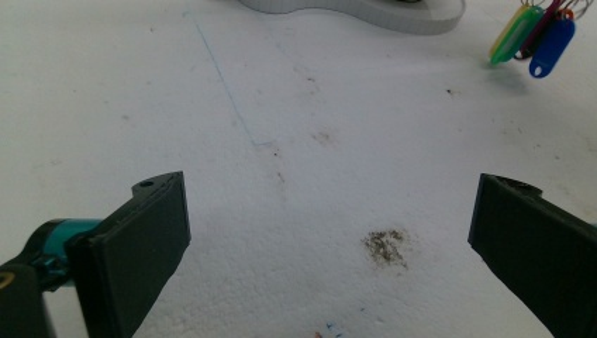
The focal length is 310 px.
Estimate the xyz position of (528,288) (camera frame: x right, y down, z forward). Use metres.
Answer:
(0.058, 0.030, 0.076)

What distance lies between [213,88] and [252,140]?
5.0cm

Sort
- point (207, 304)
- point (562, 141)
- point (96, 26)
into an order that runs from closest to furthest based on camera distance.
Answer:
point (207, 304)
point (96, 26)
point (562, 141)

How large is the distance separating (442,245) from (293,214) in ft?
0.26

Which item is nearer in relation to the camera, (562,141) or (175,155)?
(175,155)

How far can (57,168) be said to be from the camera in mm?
145

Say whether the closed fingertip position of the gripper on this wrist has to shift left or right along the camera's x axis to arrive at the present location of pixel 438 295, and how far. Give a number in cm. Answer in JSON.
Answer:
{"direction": "right", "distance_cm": 5.6}

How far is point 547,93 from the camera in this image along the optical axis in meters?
0.28

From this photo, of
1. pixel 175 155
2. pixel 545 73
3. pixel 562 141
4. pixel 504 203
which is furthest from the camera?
pixel 545 73

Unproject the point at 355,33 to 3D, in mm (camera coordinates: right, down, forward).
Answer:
(51, -123, 275)

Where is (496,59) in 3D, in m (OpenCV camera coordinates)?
(0.179, -0.099, 0.274)

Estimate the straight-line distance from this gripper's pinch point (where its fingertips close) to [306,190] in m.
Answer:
0.05

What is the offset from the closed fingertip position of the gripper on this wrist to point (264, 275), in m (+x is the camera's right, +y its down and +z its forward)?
(-0.025, 0.039, 0.020)

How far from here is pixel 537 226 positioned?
0.241 feet

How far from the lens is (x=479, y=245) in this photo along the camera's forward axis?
0.10m

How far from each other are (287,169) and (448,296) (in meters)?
0.10

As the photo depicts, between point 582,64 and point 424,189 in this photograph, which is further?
point 582,64

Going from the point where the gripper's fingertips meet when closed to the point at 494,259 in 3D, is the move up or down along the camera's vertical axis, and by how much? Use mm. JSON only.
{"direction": "down", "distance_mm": 19}

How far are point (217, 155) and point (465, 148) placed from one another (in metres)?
0.16

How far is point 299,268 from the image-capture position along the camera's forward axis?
0.14 metres

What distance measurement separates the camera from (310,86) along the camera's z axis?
0.712 ft

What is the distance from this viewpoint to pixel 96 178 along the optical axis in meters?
0.15

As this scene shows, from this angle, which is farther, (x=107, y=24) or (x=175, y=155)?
(x=107, y=24)

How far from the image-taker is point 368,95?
223 millimetres

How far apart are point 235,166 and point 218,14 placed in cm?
15.6

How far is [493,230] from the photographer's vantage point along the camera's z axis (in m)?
0.09

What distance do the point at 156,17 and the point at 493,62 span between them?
0.955ft
